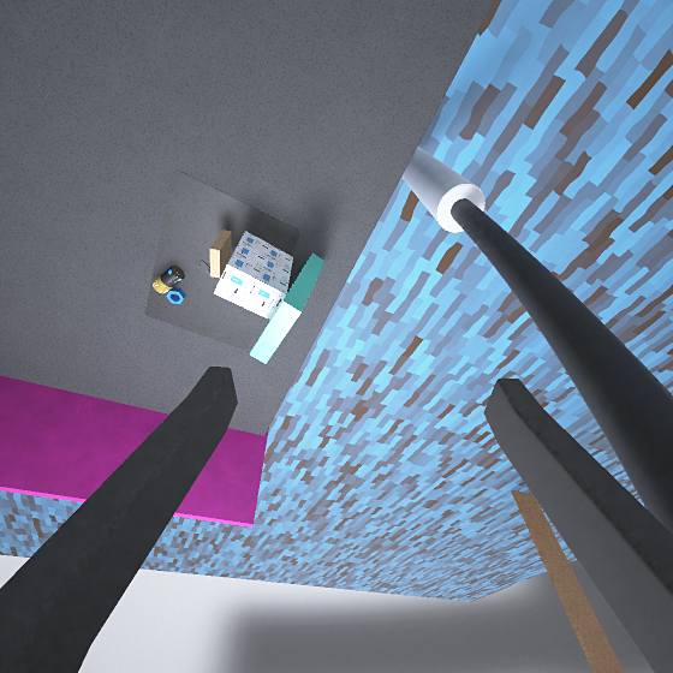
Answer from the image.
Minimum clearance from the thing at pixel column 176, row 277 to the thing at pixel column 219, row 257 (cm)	9.6
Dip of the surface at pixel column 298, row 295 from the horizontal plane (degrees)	90
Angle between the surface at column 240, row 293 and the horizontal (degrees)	0
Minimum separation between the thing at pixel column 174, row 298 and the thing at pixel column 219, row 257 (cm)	13.3
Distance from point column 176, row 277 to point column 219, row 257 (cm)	15.1
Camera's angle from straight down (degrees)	38
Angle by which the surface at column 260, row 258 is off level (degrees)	90
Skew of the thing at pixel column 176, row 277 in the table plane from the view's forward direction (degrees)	57
